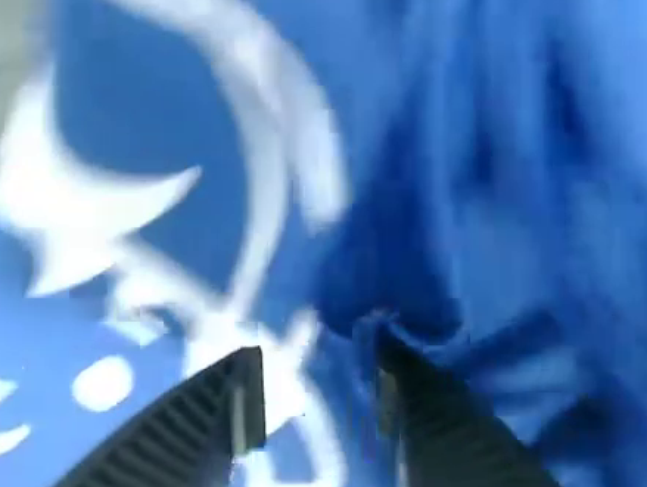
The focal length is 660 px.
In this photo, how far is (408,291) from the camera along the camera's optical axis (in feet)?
0.420

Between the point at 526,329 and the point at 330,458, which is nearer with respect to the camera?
the point at 526,329

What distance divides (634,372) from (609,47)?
0.061 meters

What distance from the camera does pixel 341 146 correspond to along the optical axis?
12.4 centimetres

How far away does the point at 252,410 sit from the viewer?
0.120 meters

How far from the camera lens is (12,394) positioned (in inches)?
5.68

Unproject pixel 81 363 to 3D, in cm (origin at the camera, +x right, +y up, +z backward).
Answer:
(-5.2, -2.6, -14.1)

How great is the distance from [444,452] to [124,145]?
79 millimetres

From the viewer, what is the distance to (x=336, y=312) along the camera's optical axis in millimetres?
135

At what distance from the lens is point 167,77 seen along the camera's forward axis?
0.121 meters

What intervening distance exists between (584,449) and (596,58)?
0.074 metres

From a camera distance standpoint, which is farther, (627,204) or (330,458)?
(330,458)

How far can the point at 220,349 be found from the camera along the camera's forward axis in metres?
0.139

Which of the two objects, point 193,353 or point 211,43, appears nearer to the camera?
point 211,43

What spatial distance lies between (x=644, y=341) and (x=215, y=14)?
0.101 m

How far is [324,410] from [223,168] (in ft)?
0.183

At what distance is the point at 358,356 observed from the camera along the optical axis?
134 mm

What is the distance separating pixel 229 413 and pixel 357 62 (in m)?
0.065

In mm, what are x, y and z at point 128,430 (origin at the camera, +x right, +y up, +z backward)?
(-30, -29, -102)

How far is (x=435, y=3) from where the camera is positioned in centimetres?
11.5

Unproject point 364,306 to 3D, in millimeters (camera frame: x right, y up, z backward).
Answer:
(8, -13, -133)
